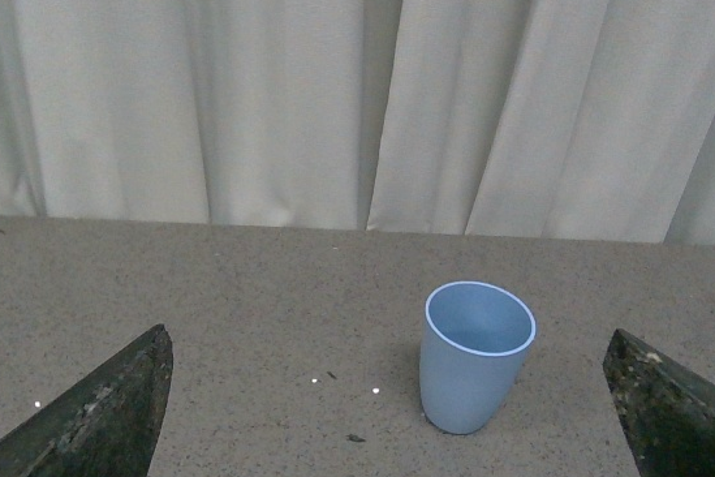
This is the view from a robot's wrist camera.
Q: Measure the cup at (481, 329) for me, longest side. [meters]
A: 0.117 meters
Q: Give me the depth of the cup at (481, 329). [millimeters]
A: 420 millimeters
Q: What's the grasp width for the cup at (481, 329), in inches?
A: 2.7 inches
